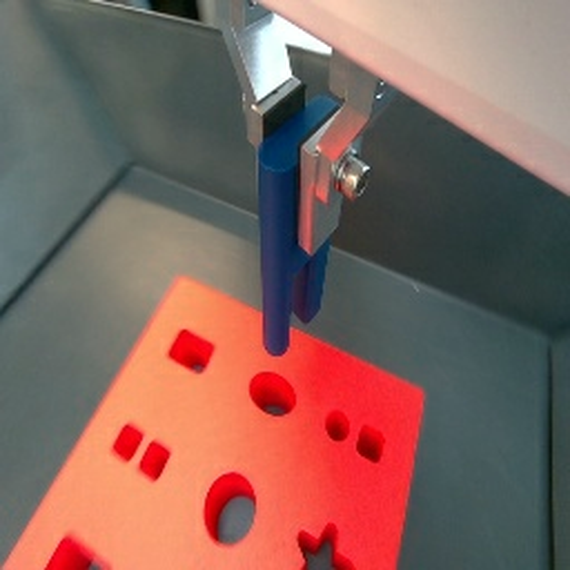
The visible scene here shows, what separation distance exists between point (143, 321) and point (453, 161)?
12.88 inches

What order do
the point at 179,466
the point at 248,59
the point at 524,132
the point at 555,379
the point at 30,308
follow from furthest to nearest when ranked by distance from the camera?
1. the point at 30,308
2. the point at 555,379
3. the point at 179,466
4. the point at 248,59
5. the point at 524,132

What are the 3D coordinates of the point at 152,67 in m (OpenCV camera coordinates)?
(-0.147, -0.190, 0.402)

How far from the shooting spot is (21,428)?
1.038ft

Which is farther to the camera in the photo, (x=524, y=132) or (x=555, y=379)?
(x=555, y=379)

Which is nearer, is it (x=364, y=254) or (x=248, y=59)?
(x=248, y=59)

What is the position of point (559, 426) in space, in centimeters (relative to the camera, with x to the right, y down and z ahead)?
(23.5, 8.9, 28.8)

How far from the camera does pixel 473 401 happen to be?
314 millimetres

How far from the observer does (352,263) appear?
0.40 m

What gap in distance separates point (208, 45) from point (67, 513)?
33.6cm

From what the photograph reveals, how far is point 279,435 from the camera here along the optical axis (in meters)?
0.26

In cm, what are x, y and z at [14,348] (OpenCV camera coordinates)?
(-27.4, 5.0, 35.7)

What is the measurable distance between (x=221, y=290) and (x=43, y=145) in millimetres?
265

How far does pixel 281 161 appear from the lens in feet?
0.40

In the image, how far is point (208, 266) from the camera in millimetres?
401

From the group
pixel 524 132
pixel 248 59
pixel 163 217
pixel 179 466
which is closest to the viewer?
pixel 524 132

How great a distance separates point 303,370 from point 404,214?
16.9 centimetres

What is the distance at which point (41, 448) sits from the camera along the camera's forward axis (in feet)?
1.01

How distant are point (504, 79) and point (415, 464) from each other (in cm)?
28.1

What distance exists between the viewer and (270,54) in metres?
0.12

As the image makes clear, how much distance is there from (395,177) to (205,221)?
22.8cm

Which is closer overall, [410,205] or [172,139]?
[410,205]

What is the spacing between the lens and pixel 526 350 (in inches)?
13.27
